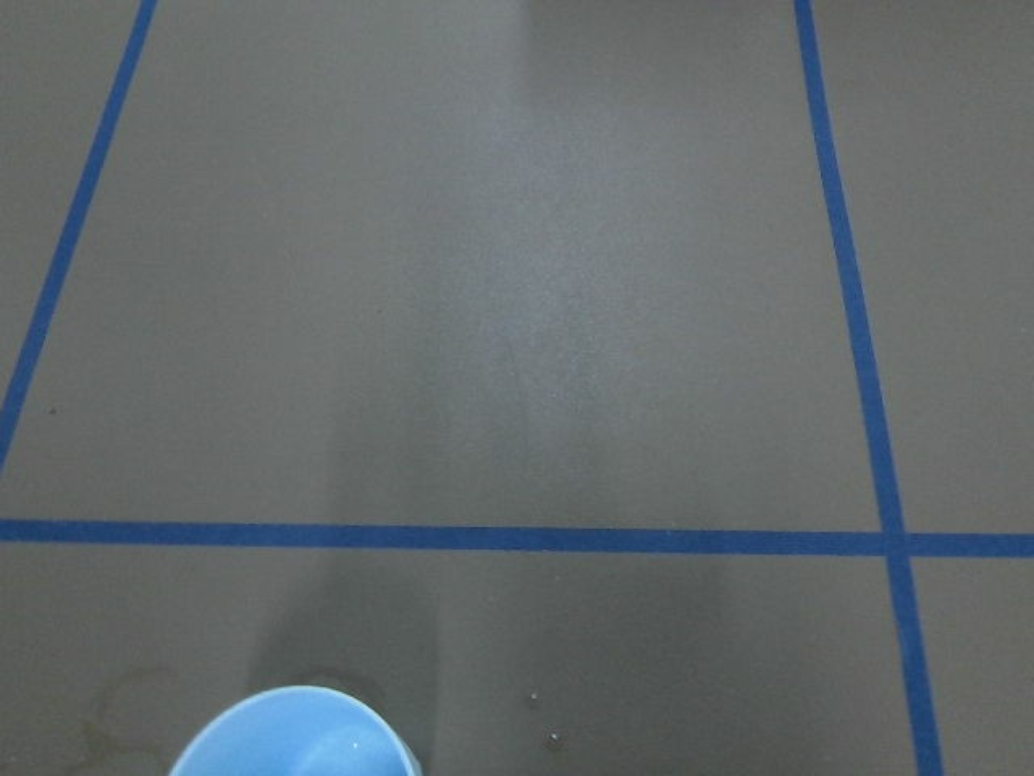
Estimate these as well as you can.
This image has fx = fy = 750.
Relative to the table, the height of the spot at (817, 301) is 0.0 centimetres.
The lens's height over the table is 32.7 centimetres.
